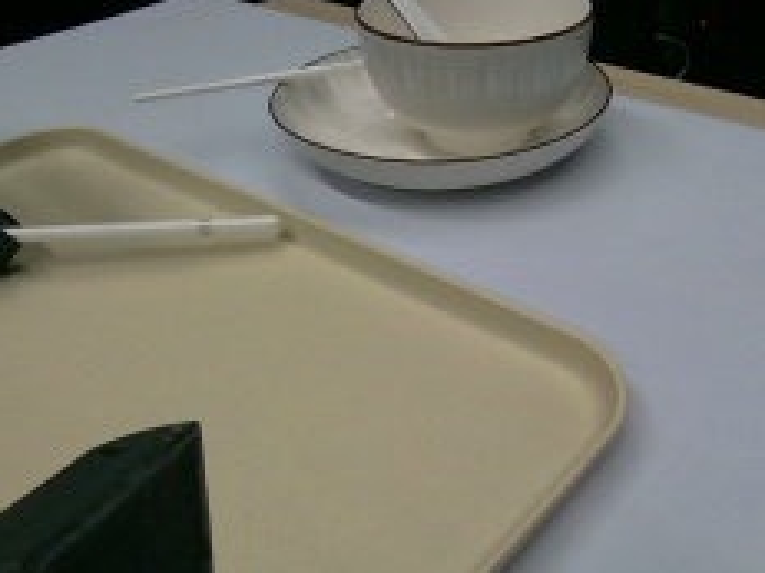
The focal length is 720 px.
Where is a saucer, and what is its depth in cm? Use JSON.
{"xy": [332, 117], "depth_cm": 40.0}
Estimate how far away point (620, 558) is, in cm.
20.5
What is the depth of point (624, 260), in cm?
31.2
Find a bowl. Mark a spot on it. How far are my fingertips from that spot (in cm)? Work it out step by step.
Where the fingertips would meet: at (542, 446), depth: about 11.2 cm
Bowl: at (475, 84), depth: about 32.7 cm
Forward = object depth - fingertip depth = 32.7 - 11.2 = 21.5 cm
Right of the fingertips: about -1.3 cm
Down from the fingertips: about -14.9 cm
Distance = sqrt(forward^2 + right^2 + down^2) = sqrt(21.5^2 + (-1.3)^2 + (-14.9)^2) = 26.2 cm
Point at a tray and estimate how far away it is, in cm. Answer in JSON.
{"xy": [405, 412], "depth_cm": 24.6}
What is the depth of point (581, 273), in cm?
30.7
